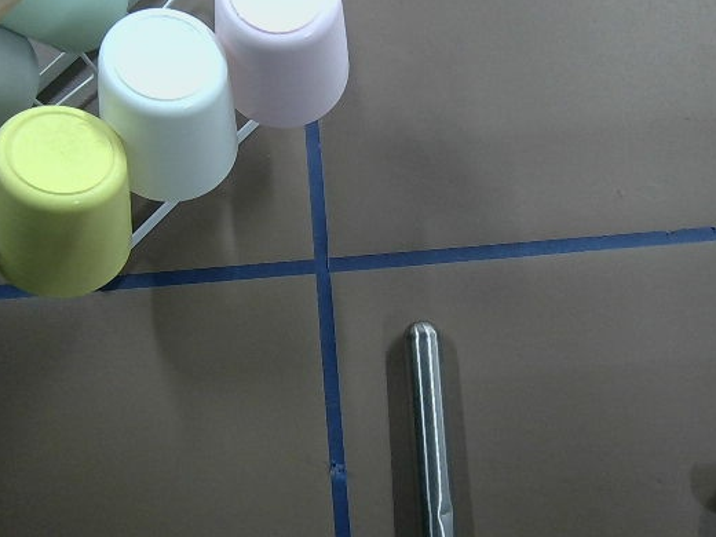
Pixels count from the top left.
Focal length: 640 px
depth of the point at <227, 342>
424 millimeters
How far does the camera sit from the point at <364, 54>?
447 millimeters
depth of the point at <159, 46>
289 millimeters
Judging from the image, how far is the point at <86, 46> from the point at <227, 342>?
201 millimeters
